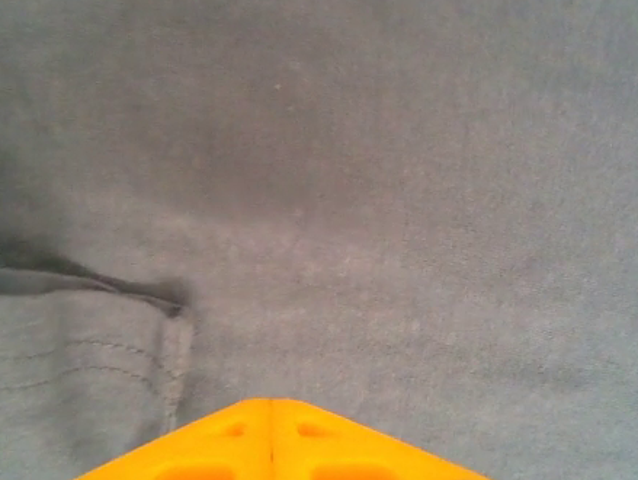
Depth to the stitched sleeve hem located at column 169, row 352, please. In metres, please. Just the number. -> 0.130
Depth to the spot at pixel column 118, row 95, please. In metres, please. Just the number. -> 0.111
In this picture, how far from the camera is the spot at pixel column 234, row 128, in metres? Just the number. -> 0.116
Could you tell me how far apart the stitched sleeve hem located at column 169, row 352 and the spot at pixel column 388, row 248 really are, in metres? Just the number. -> 0.055
